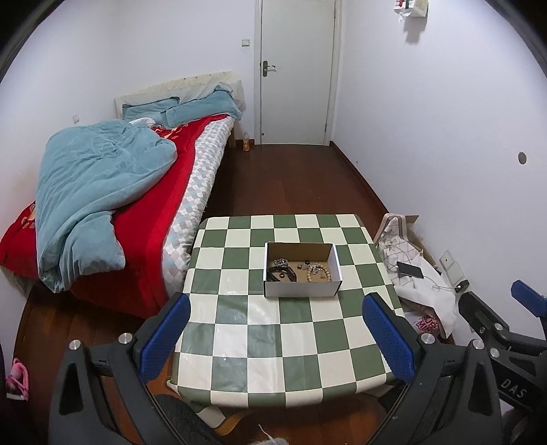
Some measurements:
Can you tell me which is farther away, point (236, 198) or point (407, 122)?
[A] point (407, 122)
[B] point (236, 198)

B

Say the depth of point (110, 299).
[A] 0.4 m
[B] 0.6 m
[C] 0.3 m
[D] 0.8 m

B

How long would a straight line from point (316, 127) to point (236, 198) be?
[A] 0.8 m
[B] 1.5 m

B

